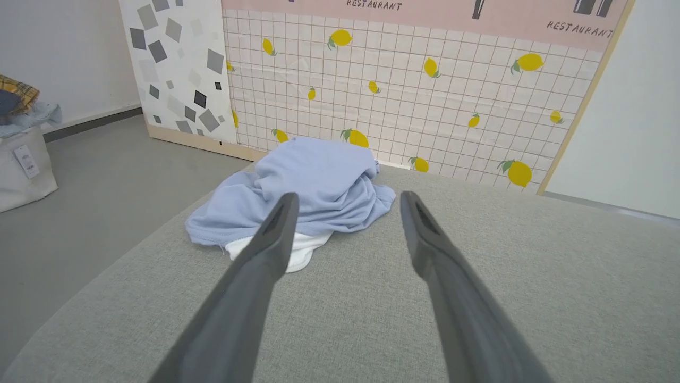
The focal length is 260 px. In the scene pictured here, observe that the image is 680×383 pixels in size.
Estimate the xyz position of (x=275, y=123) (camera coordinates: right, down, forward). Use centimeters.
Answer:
(-26.9, -24.4, 110.5)

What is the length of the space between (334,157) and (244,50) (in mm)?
869

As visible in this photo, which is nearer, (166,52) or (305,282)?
(305,282)

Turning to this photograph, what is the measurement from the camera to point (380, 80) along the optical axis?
2.950 ft

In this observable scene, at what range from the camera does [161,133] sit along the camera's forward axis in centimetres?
134.5

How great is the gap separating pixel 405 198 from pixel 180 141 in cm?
151.4

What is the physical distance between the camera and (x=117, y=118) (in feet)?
5.11

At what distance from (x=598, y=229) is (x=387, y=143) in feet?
2.31

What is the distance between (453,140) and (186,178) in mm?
1094

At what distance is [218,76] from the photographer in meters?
1.07

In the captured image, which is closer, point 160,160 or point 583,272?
point 583,272

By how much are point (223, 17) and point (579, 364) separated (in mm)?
1233

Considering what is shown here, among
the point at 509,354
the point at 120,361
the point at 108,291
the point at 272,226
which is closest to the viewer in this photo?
the point at 509,354

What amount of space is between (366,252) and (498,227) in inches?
7.45

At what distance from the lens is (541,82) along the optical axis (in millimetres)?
766

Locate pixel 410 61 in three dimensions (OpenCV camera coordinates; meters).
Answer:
(0.233, -0.387, 0.846)

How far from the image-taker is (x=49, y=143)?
4.232 ft

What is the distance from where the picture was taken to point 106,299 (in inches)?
9.24

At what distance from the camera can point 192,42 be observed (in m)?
1.03

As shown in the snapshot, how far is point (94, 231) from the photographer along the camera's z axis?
814 mm

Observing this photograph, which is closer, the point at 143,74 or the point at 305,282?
the point at 305,282

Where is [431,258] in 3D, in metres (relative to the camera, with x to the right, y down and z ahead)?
(0.027, 0.023, 0.075)

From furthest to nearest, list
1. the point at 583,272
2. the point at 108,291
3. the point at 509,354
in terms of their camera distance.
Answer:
the point at 583,272, the point at 108,291, the point at 509,354
